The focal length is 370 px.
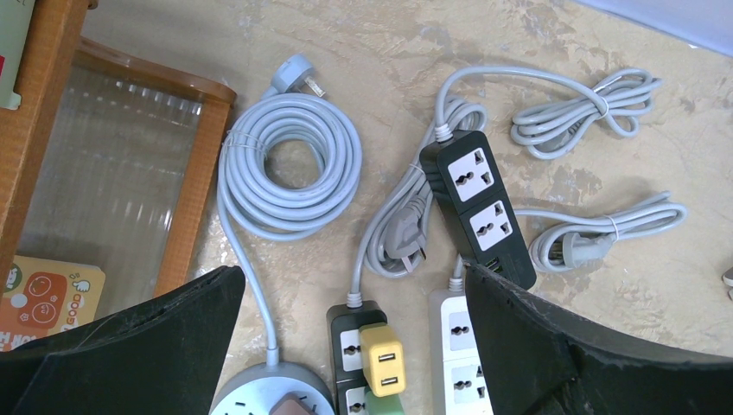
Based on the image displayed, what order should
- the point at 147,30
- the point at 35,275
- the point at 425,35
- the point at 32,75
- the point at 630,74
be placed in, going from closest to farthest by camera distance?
1. the point at 32,75
2. the point at 35,275
3. the point at 147,30
4. the point at 425,35
5. the point at 630,74

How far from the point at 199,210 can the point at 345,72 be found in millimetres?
174

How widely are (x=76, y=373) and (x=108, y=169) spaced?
287mm

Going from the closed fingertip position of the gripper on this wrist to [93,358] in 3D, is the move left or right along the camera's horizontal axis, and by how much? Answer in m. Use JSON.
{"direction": "left", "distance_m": 0.044}

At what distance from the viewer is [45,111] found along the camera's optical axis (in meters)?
0.153

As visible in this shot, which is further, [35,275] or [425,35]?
[425,35]

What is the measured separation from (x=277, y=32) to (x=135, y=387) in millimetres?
314

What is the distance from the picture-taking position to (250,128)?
0.281 meters

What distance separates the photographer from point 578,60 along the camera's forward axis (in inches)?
15.36

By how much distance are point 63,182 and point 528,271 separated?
15.32 inches

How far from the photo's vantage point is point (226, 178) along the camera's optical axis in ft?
0.946

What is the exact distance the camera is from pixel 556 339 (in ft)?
0.257

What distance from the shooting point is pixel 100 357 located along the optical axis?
0.070 meters

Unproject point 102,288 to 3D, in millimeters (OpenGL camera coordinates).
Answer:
(-199, -57, -272)

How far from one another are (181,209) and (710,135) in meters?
0.568

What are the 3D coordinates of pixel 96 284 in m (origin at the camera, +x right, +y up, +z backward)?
(-0.202, -0.054, -0.270)

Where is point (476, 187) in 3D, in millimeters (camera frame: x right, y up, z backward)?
(86, 20, -304)

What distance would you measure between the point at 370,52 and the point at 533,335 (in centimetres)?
31.2

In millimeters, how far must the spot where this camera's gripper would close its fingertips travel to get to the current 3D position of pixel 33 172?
141

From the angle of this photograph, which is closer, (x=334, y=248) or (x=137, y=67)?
(x=137, y=67)

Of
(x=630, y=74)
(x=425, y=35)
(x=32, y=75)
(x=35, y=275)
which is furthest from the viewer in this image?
(x=630, y=74)

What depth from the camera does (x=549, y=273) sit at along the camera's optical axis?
1.257ft

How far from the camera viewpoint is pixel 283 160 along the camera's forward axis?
32.5cm

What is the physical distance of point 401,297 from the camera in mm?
349

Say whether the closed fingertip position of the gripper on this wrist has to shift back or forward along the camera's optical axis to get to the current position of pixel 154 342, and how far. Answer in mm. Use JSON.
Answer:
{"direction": "back", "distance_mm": 61}

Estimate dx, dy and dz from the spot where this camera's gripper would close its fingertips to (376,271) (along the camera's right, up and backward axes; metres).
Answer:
(0.012, -0.028, -0.177)

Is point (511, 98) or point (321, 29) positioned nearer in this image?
point (321, 29)
